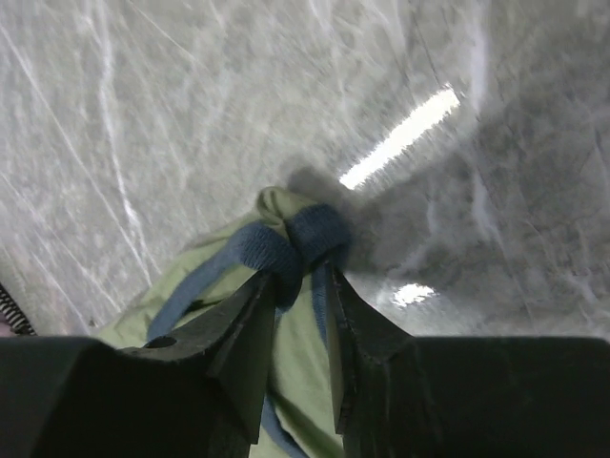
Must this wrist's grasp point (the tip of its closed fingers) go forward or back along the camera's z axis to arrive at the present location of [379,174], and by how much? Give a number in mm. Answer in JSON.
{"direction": "back", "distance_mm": 23}

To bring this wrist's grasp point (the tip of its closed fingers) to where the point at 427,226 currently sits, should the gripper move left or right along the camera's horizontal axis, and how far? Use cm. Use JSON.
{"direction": "right", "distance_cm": 4.3}

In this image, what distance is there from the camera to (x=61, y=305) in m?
0.46

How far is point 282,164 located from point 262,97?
26 mm

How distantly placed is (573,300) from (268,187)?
110 mm

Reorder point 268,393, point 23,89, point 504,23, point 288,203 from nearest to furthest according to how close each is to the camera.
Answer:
1. point 504,23
2. point 288,203
3. point 268,393
4. point 23,89

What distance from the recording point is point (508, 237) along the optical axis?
11.0 centimetres

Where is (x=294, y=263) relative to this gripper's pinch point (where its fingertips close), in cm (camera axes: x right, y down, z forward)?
(-0.2, -0.4, -0.2)

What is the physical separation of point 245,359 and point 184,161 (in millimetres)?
126

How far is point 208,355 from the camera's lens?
0.212 feet

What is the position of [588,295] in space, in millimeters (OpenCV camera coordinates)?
(77, 19, 103)

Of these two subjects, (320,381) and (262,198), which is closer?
(262,198)

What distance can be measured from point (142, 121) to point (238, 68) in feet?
0.26

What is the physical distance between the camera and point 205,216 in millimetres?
197

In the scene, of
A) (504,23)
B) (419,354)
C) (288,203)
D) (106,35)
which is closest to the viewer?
(419,354)

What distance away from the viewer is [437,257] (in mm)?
126

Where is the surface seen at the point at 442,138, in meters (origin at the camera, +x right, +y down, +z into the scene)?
(0.038, -0.026, 0.109)

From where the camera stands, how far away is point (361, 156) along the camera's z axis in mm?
127

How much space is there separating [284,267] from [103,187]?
0.573 ft

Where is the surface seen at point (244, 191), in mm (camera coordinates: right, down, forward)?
(-31, -16, 170)

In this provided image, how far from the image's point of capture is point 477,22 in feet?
0.30

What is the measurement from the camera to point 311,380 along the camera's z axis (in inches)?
7.79

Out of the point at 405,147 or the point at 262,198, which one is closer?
the point at 405,147

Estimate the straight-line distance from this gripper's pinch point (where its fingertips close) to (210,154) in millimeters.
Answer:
71

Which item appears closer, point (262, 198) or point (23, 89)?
point (262, 198)

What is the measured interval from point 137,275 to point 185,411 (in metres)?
0.25

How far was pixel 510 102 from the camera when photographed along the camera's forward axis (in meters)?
0.10
